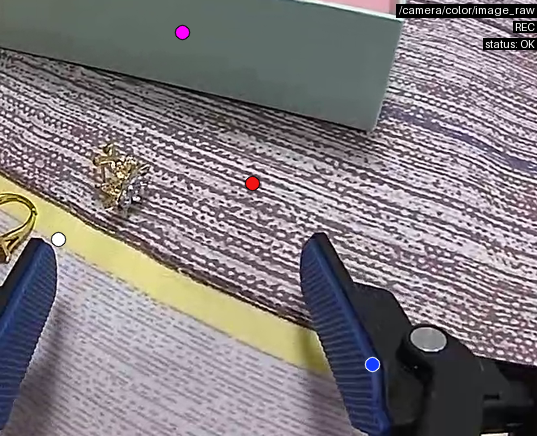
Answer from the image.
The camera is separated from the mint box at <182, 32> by 15.2 cm.
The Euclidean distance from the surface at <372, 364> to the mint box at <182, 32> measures 11.9 cm.
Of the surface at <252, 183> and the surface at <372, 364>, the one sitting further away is the surface at <252, 183>.
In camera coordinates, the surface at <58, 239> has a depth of 14.5 cm.
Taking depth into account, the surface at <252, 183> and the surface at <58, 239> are 6.4 cm apart.
